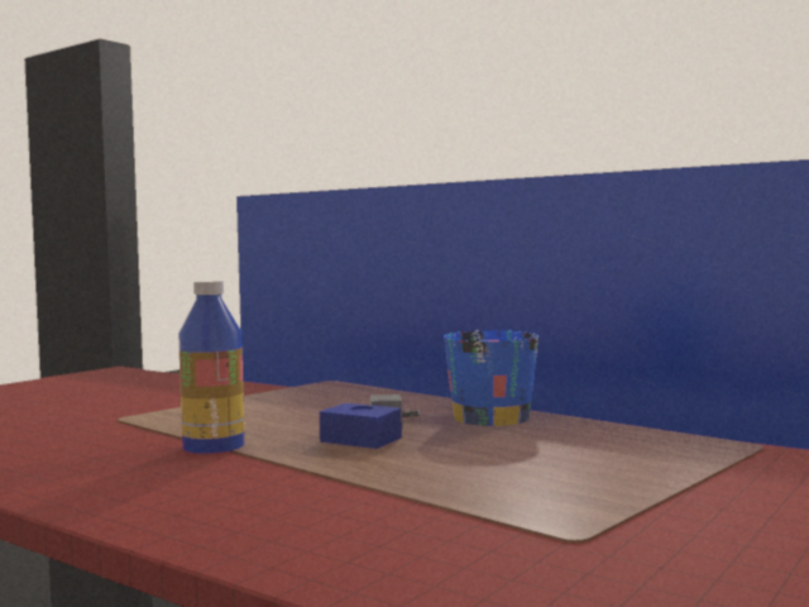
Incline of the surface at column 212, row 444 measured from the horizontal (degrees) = 90
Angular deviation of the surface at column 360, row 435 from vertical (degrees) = 0
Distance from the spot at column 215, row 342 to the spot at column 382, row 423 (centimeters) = 18.6
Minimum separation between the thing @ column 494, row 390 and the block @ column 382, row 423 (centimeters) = 9.3
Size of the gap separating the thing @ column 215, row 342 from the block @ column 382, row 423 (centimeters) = 7.7
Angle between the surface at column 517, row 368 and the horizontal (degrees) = 84
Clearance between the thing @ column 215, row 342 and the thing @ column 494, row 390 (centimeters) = 23.5
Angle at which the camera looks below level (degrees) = 4
